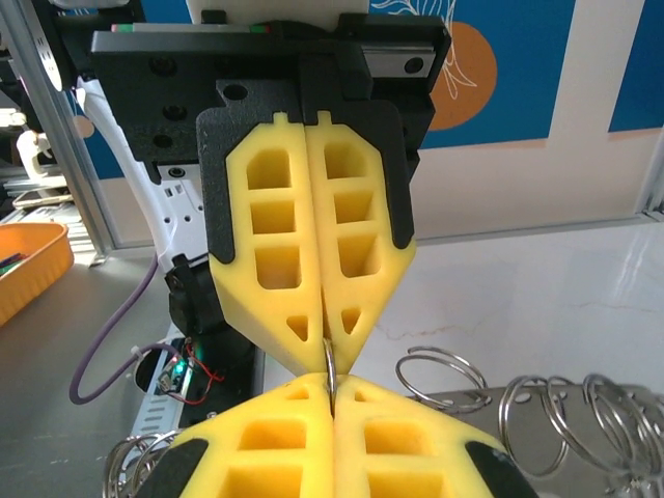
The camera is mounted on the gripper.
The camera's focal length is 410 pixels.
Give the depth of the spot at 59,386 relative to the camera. 45.5cm
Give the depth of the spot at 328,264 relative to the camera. 9.7cm
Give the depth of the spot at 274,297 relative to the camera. 9.3cm
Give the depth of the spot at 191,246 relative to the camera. 38.7cm
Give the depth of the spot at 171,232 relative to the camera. 38.3cm
